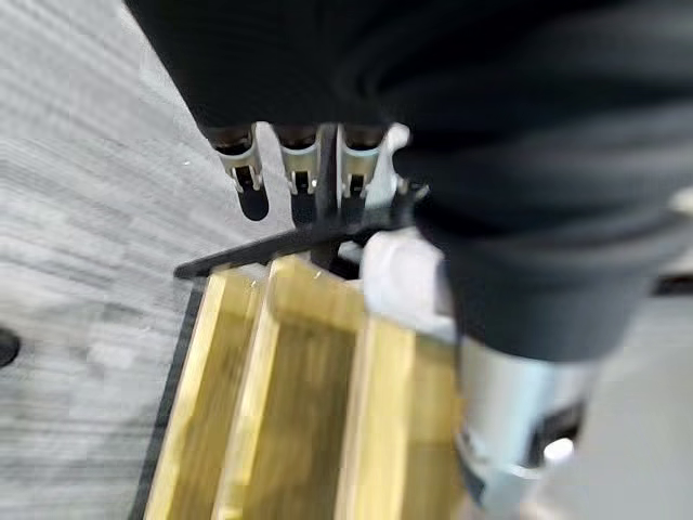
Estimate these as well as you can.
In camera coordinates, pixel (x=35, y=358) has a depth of 19.2 in.
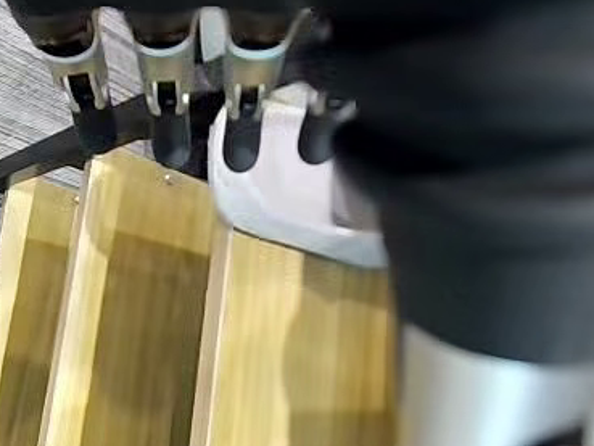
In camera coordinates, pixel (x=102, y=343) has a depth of 16.5 in.
